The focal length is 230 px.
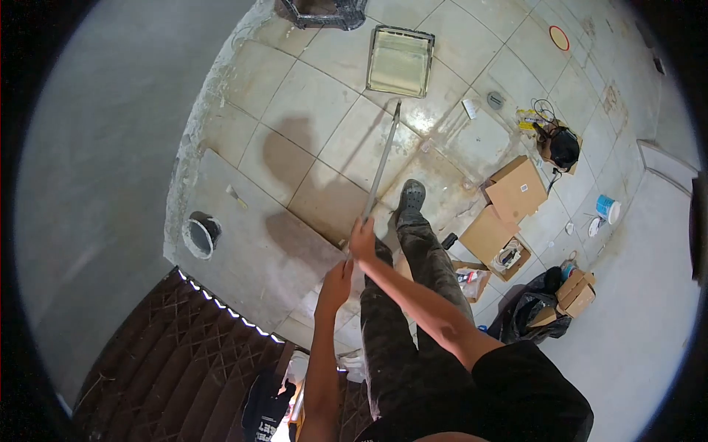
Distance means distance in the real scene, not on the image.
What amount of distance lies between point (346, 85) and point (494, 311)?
6.059 feet

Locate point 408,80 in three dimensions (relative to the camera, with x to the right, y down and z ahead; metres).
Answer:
(0.220, -0.672, 0.853)

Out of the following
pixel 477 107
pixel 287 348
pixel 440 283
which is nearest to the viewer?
pixel 440 283

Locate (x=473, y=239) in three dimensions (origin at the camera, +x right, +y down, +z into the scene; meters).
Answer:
(0.662, 0.066, 1.206)

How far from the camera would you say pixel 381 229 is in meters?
1.28

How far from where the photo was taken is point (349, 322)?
158.9cm

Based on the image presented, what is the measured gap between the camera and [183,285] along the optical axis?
149.2 centimetres

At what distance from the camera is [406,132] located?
40.16 inches

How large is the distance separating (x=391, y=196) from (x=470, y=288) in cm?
82.4

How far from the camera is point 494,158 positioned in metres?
0.99

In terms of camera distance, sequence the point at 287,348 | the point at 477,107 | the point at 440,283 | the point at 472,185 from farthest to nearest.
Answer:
the point at 287,348
the point at 472,185
the point at 477,107
the point at 440,283

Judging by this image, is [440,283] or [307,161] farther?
[307,161]

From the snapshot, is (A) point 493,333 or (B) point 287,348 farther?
(B) point 287,348

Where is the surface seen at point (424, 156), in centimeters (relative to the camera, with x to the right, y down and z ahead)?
(32.3, -35.9, 106.7)

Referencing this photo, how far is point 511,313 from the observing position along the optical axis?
1.33m

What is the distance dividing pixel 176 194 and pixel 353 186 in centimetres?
127.8

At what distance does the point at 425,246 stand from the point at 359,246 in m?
0.47

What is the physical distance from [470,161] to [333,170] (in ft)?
2.32

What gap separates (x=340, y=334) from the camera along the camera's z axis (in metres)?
1.62

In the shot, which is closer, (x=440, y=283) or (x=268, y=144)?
(x=440, y=283)

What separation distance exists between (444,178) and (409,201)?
22.7 centimetres

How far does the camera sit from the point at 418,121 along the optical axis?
0.99m

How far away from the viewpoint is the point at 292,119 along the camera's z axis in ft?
3.38
